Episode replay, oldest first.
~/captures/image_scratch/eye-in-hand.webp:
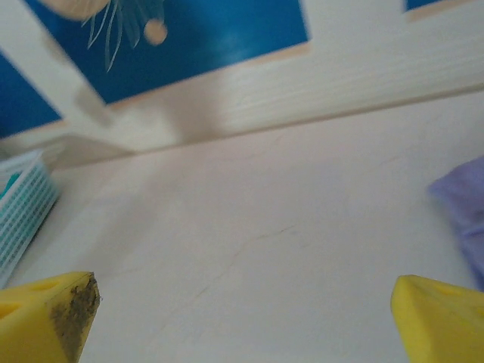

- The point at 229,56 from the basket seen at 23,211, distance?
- About 19.2 inches.
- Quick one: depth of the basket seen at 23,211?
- About 22.5 inches.
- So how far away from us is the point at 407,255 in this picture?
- About 11.8 inches.
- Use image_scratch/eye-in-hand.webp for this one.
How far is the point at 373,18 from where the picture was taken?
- About 15.8 inches.
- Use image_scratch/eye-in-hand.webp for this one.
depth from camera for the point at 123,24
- About 18.5 inches.
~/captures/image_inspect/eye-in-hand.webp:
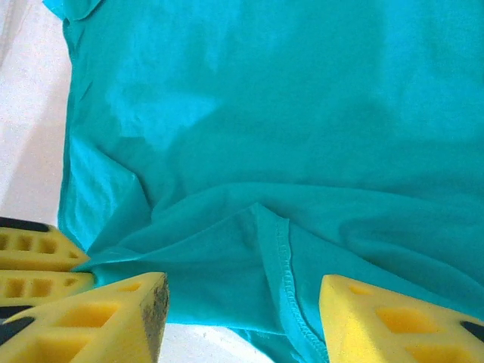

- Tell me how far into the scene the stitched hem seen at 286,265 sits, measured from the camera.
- About 6.9 inches.
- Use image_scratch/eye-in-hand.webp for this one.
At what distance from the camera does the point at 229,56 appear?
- About 18.8 inches.
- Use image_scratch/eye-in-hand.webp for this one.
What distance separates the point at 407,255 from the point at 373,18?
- About 12.4 inches.
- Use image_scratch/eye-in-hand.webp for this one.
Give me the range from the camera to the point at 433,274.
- About 11.0 inches.
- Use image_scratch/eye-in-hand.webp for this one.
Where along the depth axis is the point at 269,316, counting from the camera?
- About 12.2 inches.
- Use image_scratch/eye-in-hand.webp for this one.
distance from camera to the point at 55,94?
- About 23.8 inches.
